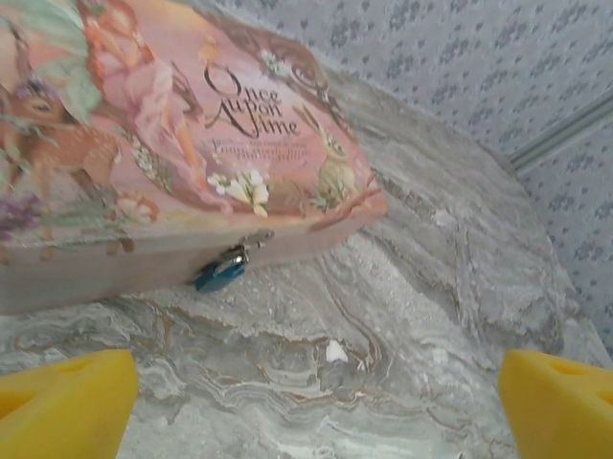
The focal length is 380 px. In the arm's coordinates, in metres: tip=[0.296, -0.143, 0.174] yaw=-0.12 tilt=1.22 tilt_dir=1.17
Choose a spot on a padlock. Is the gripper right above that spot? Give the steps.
Padlock: pixel (219, 276)
Where the gripper would land: (129, 444)
Gap right in the picture ≈ 0.018 m
Gap up in the picture ≈ 0.089 m
Picture right, in the arm's axes = (cos(yaw), sin(yaw)) = (cos(-0.12), sin(-0.12)) = (0.993, -0.120)
Picture up, in the arm's axes = (-sin(yaw), cos(yaw)) = (0.120, 0.993)
Move = gap right × picture right + gap up × picture up = 0.018 × (0.993, -0.120) + 0.089 × (0.120, 0.993) = (0.029, 0.086) m
New position = tip + move = (0.296, -0.143) + (0.029, 0.086) = (0.325, -0.057) m
Length of the move = √(0.029² + 0.086²) = 0.091 m
Lined up (within 0.02 m)? 0.091 ≥ 0.02, so no
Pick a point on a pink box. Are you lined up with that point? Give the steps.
Pink box: pixel (172, 134)
Where the gripper would land: (129, 444)
Gap right in the picture ≈ -0.041 m, ignoring height (the point only appears right of the landing spot because of the viewpoint)
Gap up in the picture ≈ 0.131 m
Picture right, in the arm's axes = (cos(yaw), sin(yaw)) = (cos(-0.12), sin(-0.12)) = (0.993, -0.120)
Picture up, in the arm's axes = (-sin(yaw), cos(yaw)) = (0.120, 0.993)
Move = gap right × picture right + gap up × picture up = -0.041 × (0.993, -0.120) + 0.131 × (0.120, 0.993) = (-0.025, 0.135) m
New position = tip + move = (0.296, -0.143) + (-0.025, 0.135) = (0.271, -0.008) m
Length of the move = √((-0.025)² + 0.135²) = 0.137 m
Lined up (within 0.02 m)? 0.137 ≥ 0.02, so no
